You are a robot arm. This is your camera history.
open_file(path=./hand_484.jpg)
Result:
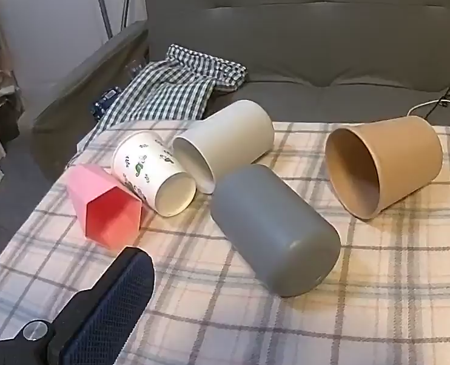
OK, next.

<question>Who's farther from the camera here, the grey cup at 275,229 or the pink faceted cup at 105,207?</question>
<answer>The pink faceted cup</answer>
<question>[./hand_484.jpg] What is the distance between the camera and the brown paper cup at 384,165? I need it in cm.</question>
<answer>28.6 centimeters</answer>
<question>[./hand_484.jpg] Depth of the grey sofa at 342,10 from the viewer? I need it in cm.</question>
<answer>85.8 centimeters</answer>
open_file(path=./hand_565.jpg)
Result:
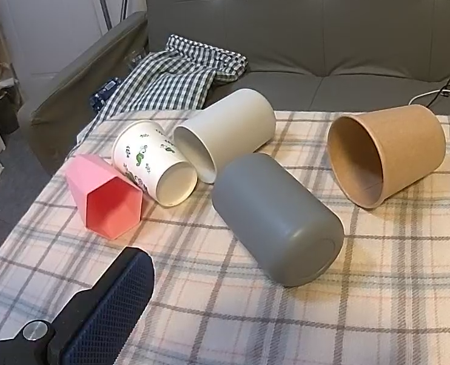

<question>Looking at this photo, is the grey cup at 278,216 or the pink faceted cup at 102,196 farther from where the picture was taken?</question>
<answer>The pink faceted cup</answer>
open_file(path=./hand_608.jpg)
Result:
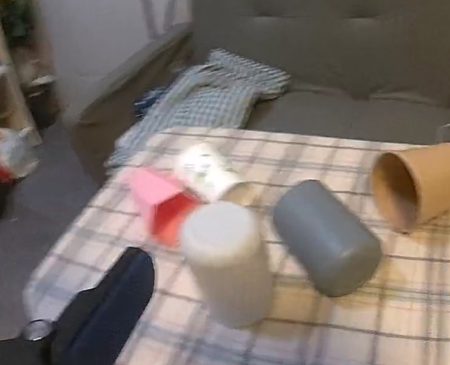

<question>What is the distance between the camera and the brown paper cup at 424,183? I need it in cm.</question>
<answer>31.6 centimeters</answer>
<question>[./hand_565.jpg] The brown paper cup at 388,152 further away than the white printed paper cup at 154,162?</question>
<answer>No</answer>
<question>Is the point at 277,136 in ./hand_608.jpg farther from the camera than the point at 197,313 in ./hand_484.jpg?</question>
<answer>Yes</answer>
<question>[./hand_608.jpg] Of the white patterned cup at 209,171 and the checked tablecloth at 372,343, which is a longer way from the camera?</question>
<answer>The white patterned cup</answer>
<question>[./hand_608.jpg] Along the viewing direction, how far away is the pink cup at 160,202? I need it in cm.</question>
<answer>39.1 centimeters</answer>
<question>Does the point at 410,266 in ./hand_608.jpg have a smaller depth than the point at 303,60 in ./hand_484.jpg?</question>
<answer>Yes</answer>
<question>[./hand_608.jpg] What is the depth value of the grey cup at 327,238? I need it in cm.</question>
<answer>31.0 centimeters</answer>
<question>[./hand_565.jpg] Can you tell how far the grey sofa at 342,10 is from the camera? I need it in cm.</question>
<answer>85.8 centimeters</answer>
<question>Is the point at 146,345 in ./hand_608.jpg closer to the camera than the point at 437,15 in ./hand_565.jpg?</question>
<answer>Yes</answer>
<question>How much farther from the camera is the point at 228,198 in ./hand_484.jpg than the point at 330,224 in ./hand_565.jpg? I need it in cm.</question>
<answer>5.0 centimeters</answer>
